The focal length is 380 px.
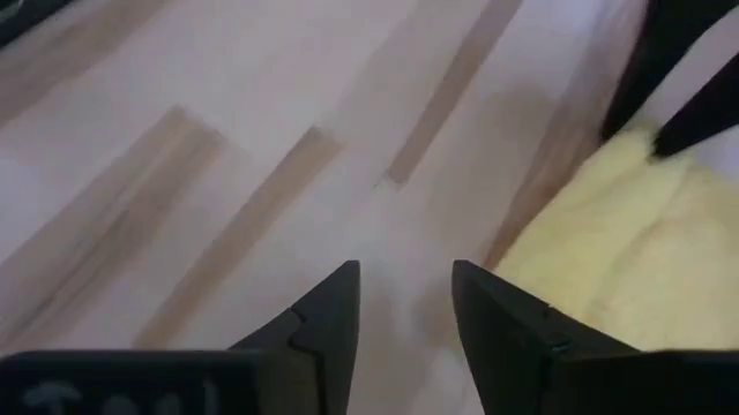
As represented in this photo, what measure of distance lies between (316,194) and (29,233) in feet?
0.295

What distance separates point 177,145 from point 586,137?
188mm

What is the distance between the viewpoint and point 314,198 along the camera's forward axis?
141 millimetres

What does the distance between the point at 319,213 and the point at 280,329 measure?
78 mm

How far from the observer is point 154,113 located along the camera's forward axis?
0.442 feet

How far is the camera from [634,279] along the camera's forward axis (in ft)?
0.515

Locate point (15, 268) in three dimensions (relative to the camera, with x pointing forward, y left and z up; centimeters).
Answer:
(11.0, 10.5, -1.7)

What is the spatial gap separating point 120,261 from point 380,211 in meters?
0.089

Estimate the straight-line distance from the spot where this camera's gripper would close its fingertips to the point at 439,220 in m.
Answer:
0.049

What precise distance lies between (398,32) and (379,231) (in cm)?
9.9

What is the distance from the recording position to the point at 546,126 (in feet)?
0.605

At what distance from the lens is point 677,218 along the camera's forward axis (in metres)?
0.174

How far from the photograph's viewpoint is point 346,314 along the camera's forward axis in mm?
76

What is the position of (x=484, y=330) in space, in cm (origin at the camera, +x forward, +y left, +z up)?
(8.3, -2.5, -2.7)

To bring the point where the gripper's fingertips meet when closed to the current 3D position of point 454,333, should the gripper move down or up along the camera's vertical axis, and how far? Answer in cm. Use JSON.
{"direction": "down", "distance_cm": 2.8}

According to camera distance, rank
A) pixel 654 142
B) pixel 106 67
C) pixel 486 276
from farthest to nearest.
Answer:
pixel 654 142 > pixel 106 67 > pixel 486 276

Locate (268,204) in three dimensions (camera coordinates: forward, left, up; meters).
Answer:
(0.136, 0.037, 0.002)

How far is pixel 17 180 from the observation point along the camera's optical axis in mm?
117

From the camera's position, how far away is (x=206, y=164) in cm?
13.4

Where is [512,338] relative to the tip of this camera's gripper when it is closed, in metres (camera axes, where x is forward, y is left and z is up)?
(-0.039, -0.016, -0.006)

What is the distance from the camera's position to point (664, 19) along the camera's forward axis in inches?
5.81

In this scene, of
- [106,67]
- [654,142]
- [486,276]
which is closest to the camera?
[486,276]

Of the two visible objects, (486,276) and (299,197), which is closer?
(486,276)

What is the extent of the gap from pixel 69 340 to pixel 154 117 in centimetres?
7.7

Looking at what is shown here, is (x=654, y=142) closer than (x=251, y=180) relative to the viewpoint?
No

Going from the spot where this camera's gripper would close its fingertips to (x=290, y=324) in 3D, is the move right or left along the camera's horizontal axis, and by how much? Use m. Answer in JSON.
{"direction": "left", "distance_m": 0.025}
